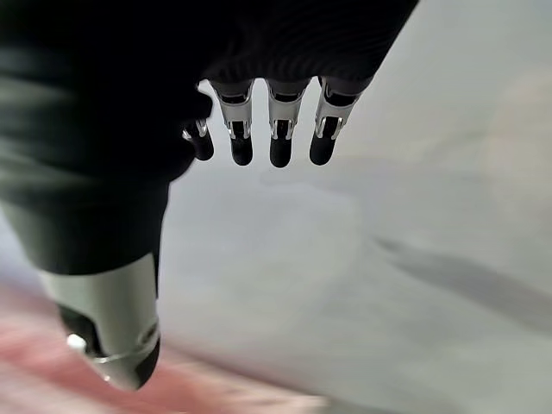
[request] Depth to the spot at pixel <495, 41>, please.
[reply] 0.199 meters.
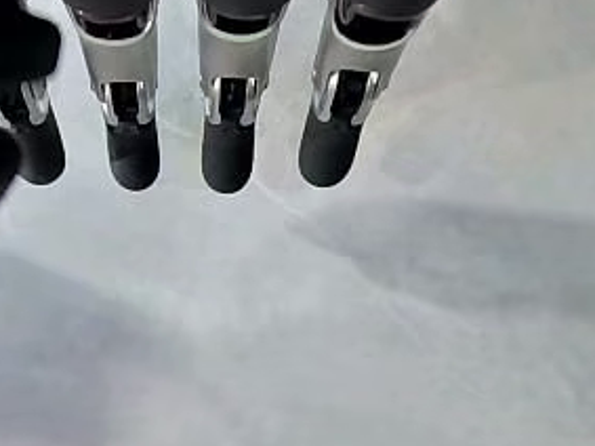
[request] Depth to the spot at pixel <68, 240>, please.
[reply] 0.223 meters.
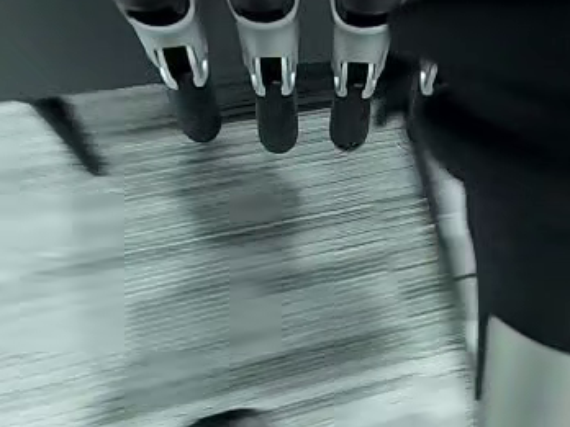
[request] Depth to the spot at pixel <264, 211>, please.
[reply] 0.684 meters.
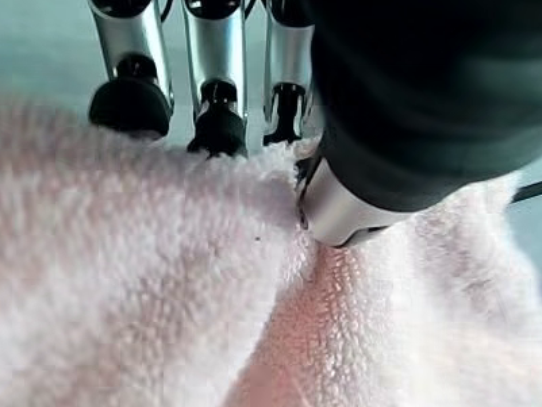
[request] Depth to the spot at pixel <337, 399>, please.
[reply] 0.096 meters.
